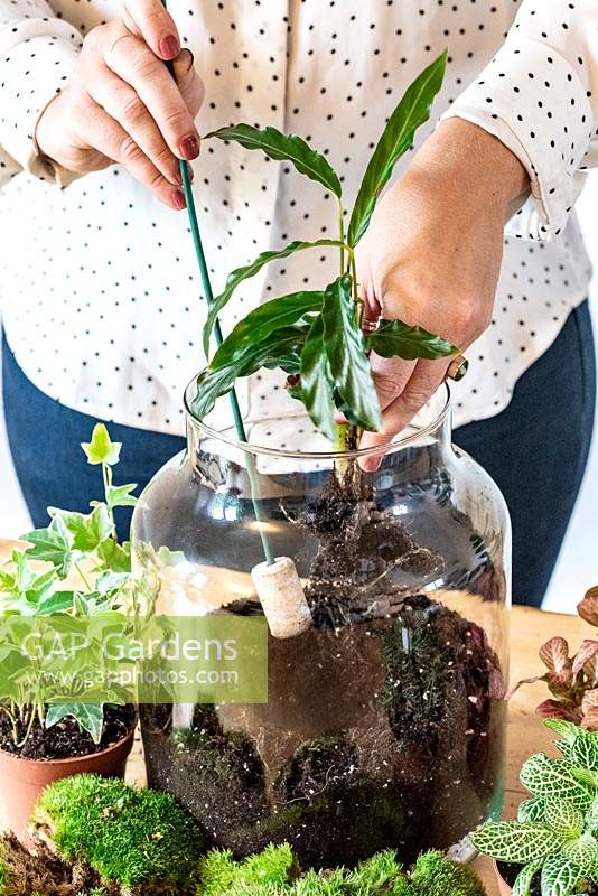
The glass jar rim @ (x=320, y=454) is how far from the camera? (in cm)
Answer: approximately 96.6 cm
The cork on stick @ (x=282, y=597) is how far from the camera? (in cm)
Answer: approximately 100.5 cm
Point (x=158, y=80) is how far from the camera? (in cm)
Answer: approximately 107.9 cm
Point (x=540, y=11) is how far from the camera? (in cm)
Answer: approximately 114.5 cm
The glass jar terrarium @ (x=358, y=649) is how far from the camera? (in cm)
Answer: approximately 101.3 cm
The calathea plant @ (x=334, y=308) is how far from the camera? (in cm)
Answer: approximately 92.8 cm
